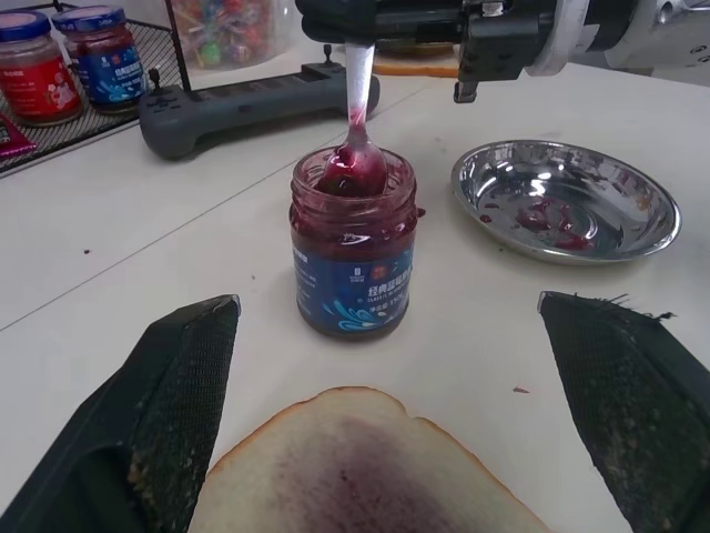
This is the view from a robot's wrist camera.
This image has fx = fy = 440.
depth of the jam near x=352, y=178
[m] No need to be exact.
0.18 m

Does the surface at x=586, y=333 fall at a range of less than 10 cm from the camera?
yes

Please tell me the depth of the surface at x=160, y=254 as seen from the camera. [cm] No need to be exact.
27 cm

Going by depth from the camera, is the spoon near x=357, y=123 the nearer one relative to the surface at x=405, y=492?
no

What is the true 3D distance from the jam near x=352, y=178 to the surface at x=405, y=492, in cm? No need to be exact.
12 cm

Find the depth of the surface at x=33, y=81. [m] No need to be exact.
0.40 m

